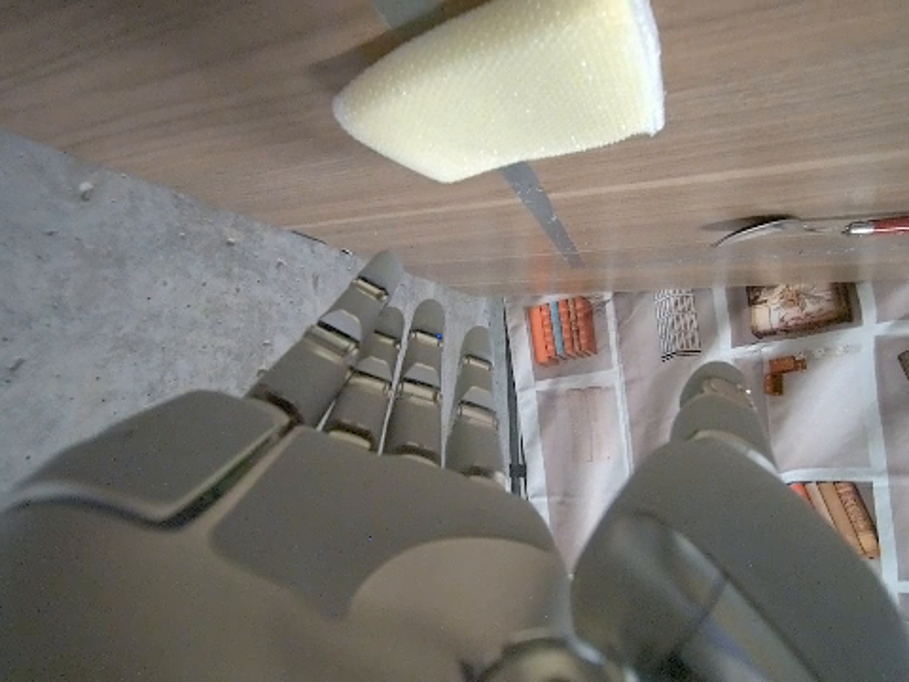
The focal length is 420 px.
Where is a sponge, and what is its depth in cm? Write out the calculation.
Position in the image: (525, 84)
Edge pixels: (340, 123), (659, 46)
Apparent size = √((659 - 340)² + (123 - 46)²) = 328 px
True size ≈ 10.5 cm
Distance = focal length × true size / apparent size = 420 × 10.5 / 328 = 13.4 cm
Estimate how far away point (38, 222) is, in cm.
21.6
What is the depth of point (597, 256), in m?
0.462
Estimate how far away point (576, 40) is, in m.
0.115
